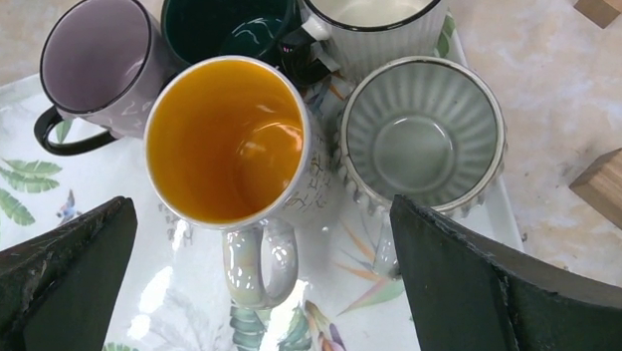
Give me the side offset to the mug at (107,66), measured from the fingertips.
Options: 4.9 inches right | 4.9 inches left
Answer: 4.9 inches left
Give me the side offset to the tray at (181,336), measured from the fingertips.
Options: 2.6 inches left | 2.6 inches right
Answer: 2.6 inches left
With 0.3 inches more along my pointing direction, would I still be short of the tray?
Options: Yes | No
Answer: Yes
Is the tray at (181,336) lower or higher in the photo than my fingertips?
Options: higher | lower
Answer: lower
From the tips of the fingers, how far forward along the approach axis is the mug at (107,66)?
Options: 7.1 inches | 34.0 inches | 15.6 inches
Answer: 7.1 inches
